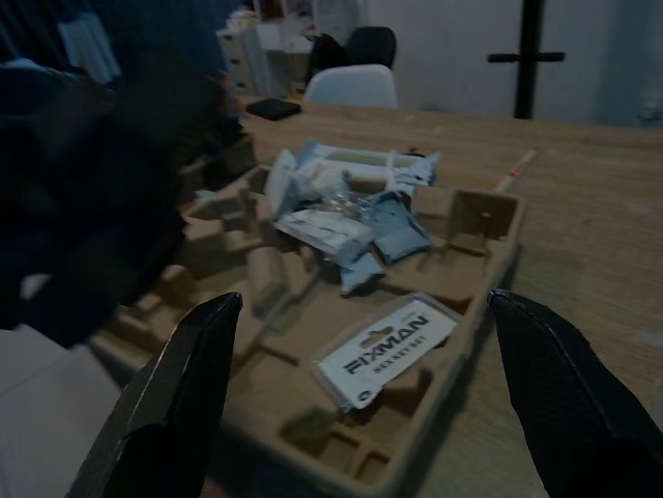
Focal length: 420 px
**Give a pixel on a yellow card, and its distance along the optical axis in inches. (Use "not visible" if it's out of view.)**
not visible

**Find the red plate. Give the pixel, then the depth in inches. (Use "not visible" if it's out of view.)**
not visible

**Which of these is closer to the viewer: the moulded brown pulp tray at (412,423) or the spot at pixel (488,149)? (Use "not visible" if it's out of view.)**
moulded brown pulp tray at (412,423)

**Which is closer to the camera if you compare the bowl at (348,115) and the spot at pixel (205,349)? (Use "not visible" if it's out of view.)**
not visible

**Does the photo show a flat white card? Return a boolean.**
true

